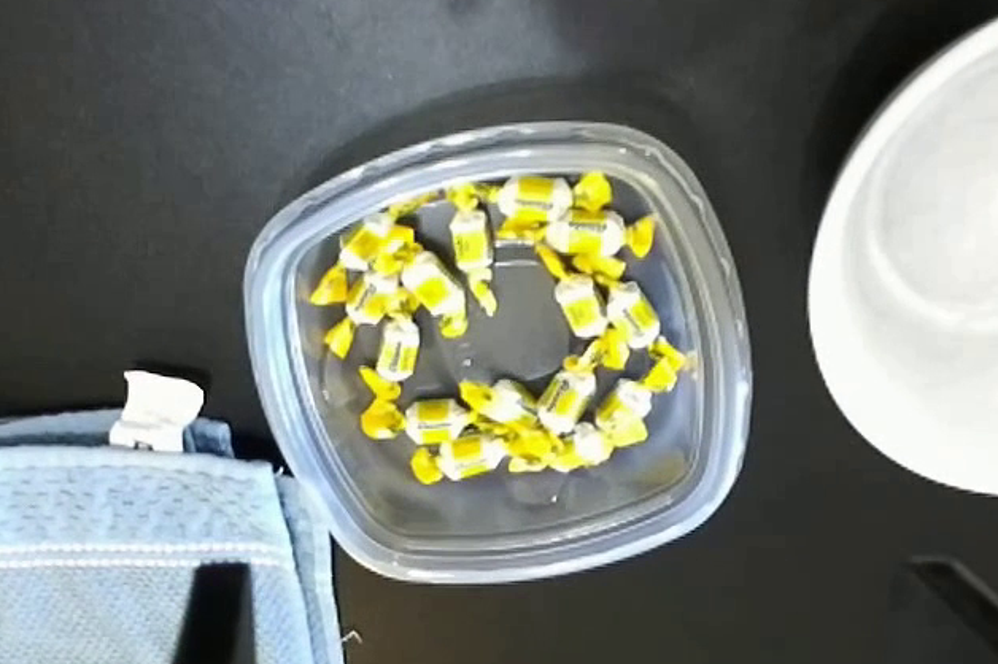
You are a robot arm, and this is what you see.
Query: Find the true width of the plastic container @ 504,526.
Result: about 6.9in
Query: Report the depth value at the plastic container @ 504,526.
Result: about 20.1in
